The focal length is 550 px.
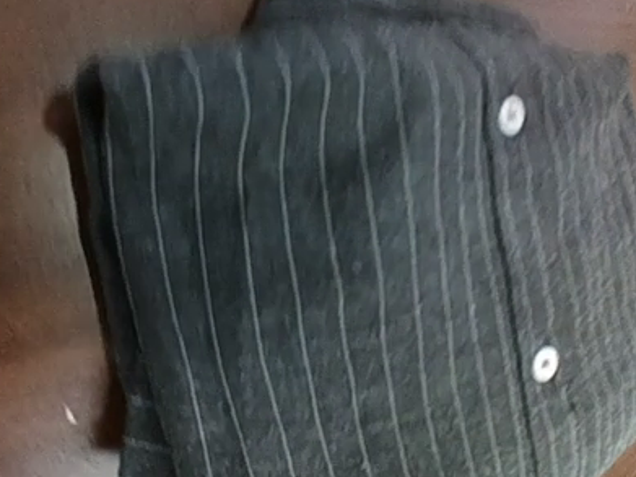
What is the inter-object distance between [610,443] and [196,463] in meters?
0.174

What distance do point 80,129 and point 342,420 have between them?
0.112 metres

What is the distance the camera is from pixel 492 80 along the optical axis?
17.6 cm

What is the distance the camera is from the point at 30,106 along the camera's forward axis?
0.444 ft

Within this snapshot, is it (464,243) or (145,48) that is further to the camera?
(464,243)

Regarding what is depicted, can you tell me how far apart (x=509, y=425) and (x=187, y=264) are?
0.123 metres

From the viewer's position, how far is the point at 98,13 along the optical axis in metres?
0.144

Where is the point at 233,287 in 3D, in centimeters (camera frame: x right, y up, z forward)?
(-2.2, -1.3, 14.1)

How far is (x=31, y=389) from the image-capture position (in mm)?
136

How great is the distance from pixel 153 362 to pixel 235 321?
24 millimetres

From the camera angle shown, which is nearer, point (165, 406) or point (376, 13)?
point (165, 406)

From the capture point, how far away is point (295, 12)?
0.165m

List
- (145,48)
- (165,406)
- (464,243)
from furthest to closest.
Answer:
(464,243) → (145,48) → (165,406)

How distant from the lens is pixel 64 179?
5.56 inches

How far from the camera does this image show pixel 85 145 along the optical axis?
0.440 feet

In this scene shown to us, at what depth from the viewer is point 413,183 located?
0.156 metres

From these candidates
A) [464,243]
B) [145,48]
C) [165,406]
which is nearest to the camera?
[165,406]

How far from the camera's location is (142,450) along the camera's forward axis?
5.32 inches

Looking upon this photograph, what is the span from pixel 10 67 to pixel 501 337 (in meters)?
0.177

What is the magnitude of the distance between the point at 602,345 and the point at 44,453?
210 mm

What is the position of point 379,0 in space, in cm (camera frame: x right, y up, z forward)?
(2.1, 8.4, 18.1)

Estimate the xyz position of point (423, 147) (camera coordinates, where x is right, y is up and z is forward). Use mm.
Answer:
(32, 27, 161)
